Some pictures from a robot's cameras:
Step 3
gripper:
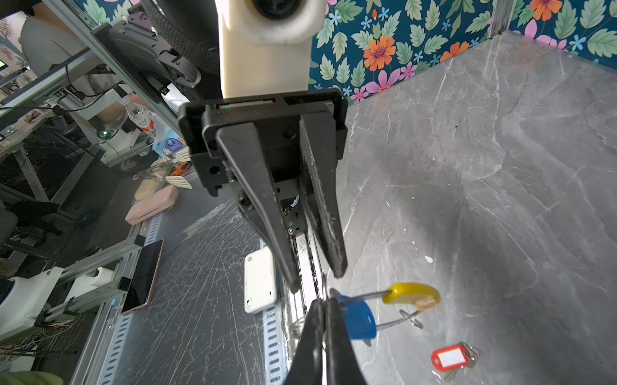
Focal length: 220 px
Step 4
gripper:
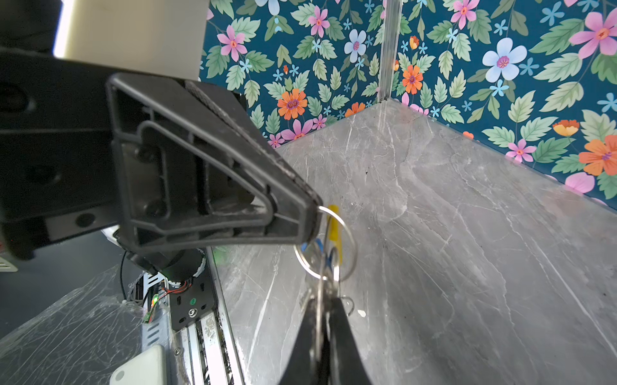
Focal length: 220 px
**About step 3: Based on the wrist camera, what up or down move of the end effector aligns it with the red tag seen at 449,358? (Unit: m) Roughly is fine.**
down 0.24

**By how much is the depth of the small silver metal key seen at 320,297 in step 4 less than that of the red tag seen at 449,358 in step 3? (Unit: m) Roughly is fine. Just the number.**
0.21

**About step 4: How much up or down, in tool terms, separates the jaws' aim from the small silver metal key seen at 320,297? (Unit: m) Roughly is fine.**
up 0.01

